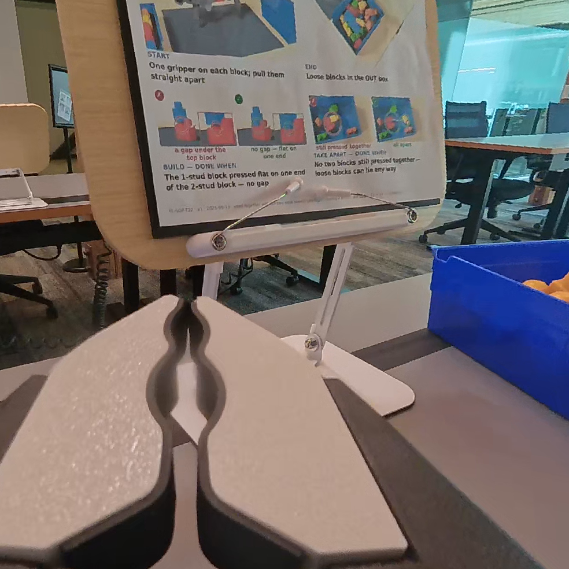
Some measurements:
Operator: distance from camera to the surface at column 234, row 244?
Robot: 33.1cm from the camera.
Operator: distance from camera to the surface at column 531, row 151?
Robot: 312.5cm from the camera.
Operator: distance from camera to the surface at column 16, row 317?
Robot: 209.0cm from the camera.
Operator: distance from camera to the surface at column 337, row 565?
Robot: 6.1cm from the camera.
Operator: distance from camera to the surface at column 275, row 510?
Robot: 6.6cm from the camera.
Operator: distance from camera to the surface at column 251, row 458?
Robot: 7.4cm from the camera.
